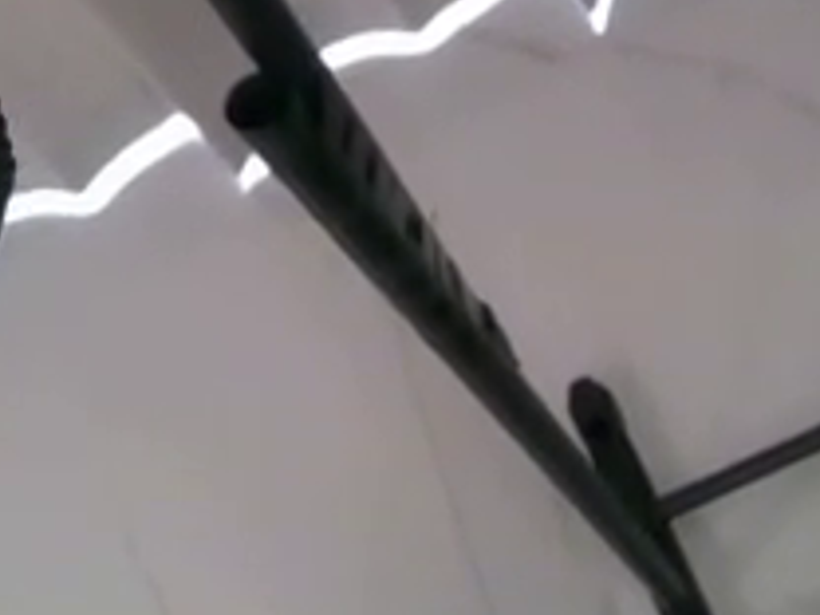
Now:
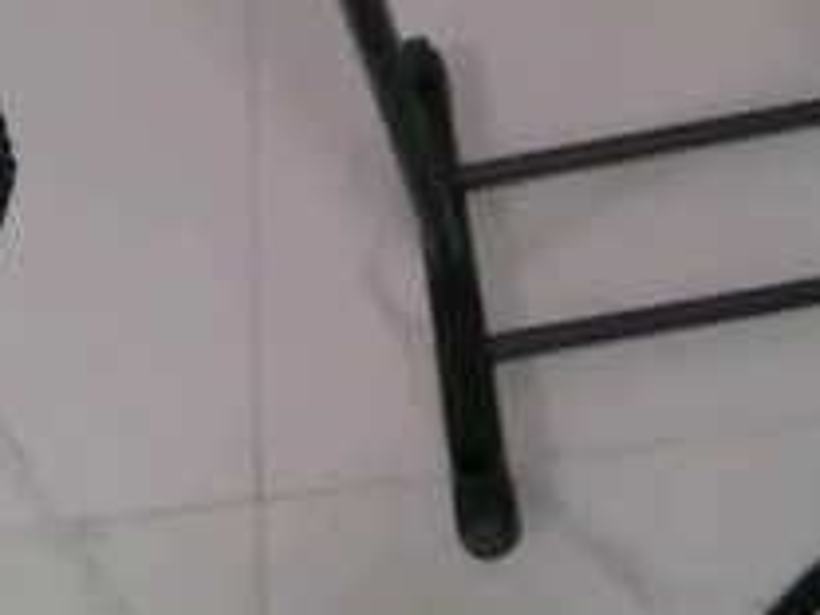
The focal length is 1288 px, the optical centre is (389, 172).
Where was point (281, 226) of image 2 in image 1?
[509, 588]
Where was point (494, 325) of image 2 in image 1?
out of view
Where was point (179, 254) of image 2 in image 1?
out of view
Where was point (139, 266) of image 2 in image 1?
out of view
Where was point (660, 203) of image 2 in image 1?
out of view
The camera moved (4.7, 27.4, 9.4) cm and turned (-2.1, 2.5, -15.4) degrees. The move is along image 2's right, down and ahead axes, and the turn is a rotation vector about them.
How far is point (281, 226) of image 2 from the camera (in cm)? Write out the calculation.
In image 1: (509, 588)
Lens distortion: small
Corrected for the turn = (509, 588) rotated by (2.1, -2.5, 15.4) degrees = (345, 546)
Parallax in y = 546 - 226 = 320 px
Pixels from centre = 546 - 172 = 374 px
Depth = (focal length * move down - pixels from centre * move ahead) / parallax = (1288 * 27.4 - 374 * 9.4) / 320 = (35291.2 - 3515.6) / 320 = 31775.6 / 320 = 99.3 cm
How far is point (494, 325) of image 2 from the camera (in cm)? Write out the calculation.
In image 1: out of view, so can't triangulate
Estimated depth ~ 91.7 cm
